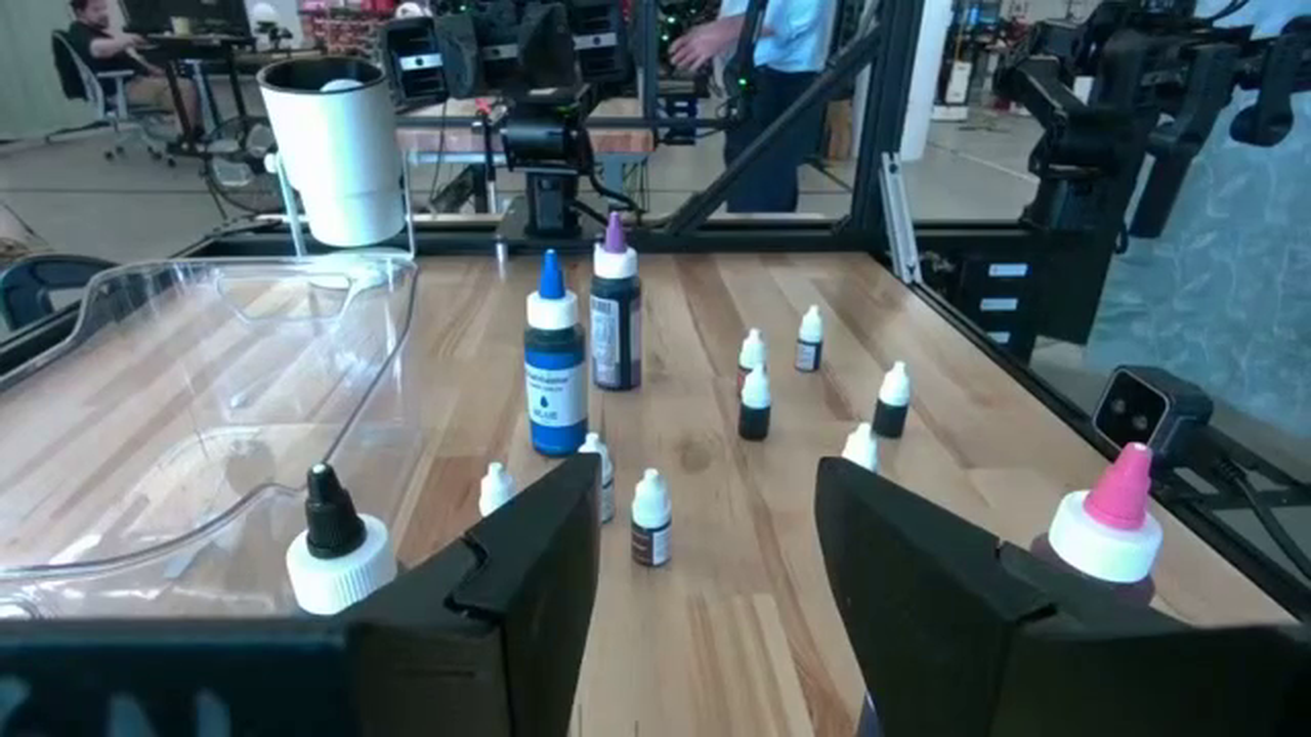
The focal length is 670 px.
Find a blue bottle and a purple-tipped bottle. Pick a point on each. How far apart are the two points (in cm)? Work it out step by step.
Blue bottle: pixel (554, 336), depth ≈ 36.1 cm
Purple-tipped bottle: pixel (617, 287), depth ≈ 43.5 cm
Gap in the image plane ≈ 4.7 cm
Depth gap = 43.5 - 36.1 = 7.4 cm
Distance = √(gap in the image plane² + depth gap²) = √(4.7² + 7.4²) = 8.8 cm
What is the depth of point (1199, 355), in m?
1.649
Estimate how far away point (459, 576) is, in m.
0.065
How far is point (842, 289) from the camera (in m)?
0.653
